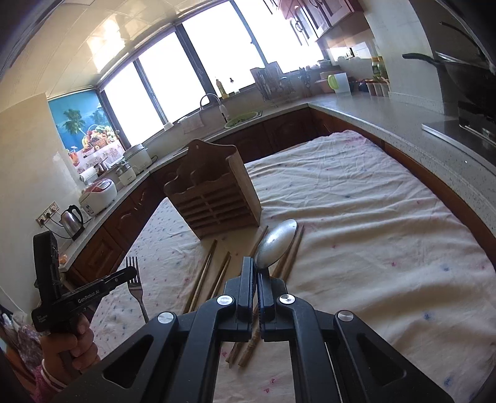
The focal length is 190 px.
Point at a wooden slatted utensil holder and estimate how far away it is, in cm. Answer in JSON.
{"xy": [212, 192], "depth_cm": 32.6}
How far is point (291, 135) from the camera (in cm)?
127.9
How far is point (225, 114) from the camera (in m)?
1.58
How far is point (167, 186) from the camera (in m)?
0.34
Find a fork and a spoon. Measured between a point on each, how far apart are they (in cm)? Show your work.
Fork: at (135, 287), depth ≈ 22.1 cm
Spoon: at (278, 240), depth ≈ 10.8 cm
Gap in the image plane ≈ 20.3 cm
Depth gap = 22.1 − 10.8 = 11.3 cm
Total distance = √(gap in the image plane² + depth gap²) = √(20.3² + 11.3²) = 23.2 cm
